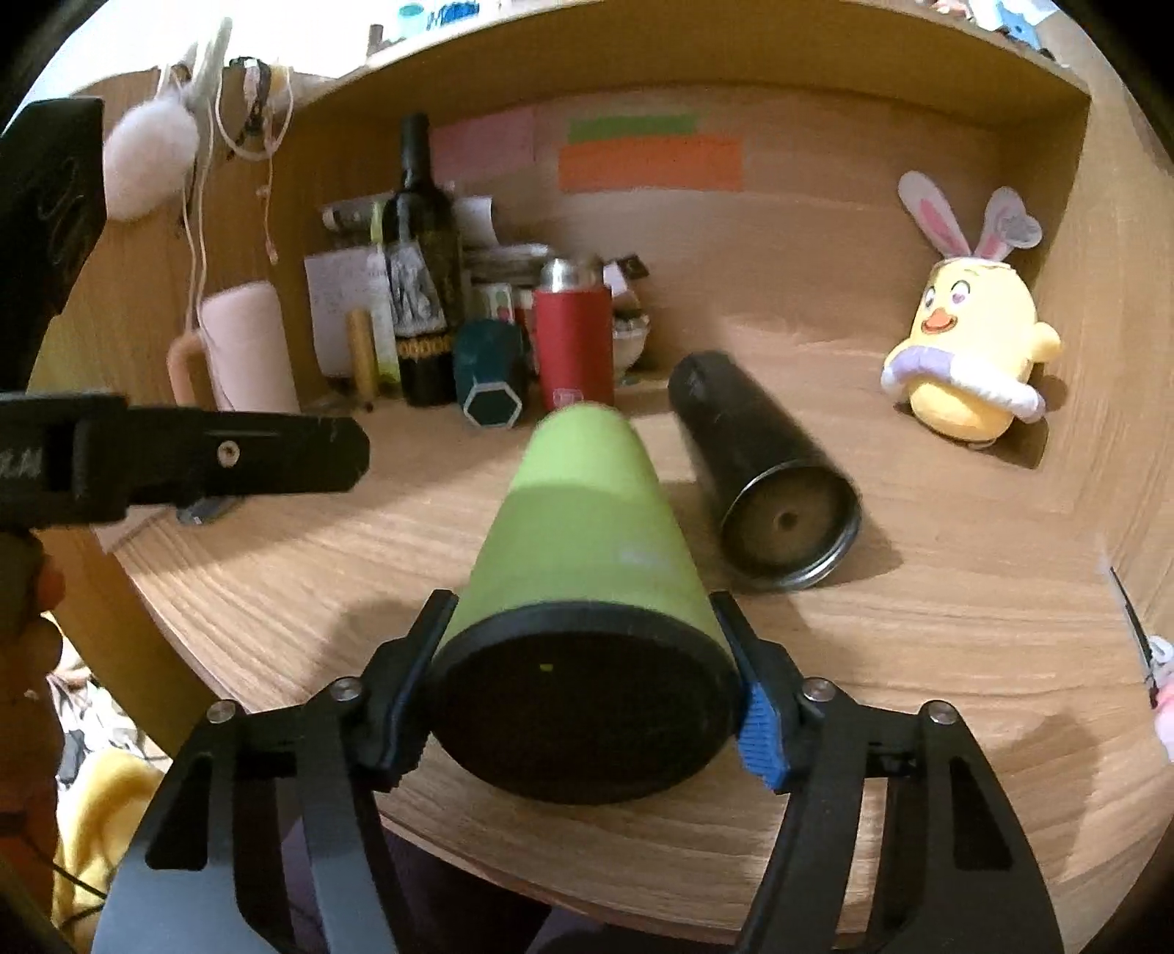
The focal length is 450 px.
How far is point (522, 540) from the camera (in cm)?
10.4
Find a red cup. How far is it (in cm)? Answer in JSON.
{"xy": [572, 303], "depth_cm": 31.2}
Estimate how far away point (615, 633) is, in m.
0.074
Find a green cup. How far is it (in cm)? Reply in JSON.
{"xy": [585, 677], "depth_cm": 7.8}
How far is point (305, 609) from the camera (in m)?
0.178
